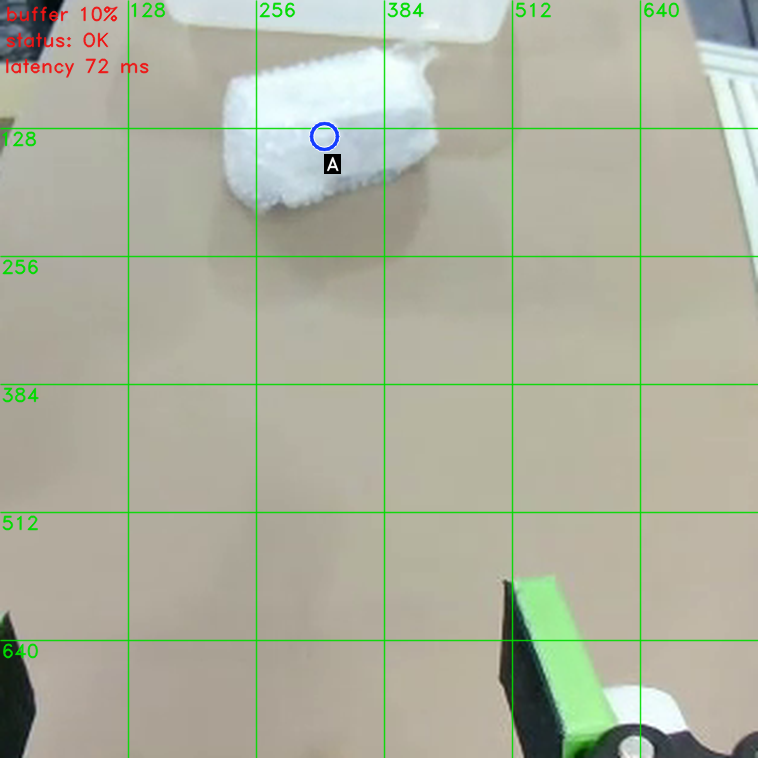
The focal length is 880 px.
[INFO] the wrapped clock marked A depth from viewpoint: 0.58 m
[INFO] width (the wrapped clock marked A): 0.10 m
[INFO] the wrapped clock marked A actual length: 0.15 m
